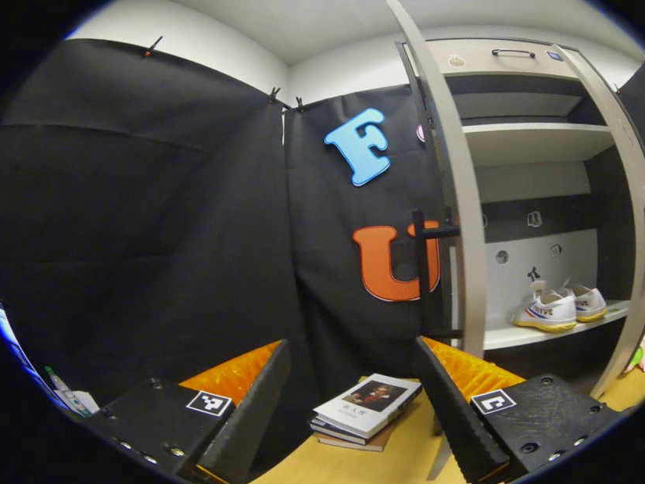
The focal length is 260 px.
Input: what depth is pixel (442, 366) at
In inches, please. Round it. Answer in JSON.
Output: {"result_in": 4}
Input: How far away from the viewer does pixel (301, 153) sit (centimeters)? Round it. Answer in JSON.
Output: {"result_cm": 95}
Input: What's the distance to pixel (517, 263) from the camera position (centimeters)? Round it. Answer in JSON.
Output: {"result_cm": 48}
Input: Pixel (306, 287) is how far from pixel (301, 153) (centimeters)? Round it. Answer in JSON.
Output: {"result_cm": 60}
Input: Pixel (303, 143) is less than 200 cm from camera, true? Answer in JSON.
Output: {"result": true}
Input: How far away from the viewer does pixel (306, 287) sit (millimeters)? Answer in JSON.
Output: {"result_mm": 934}
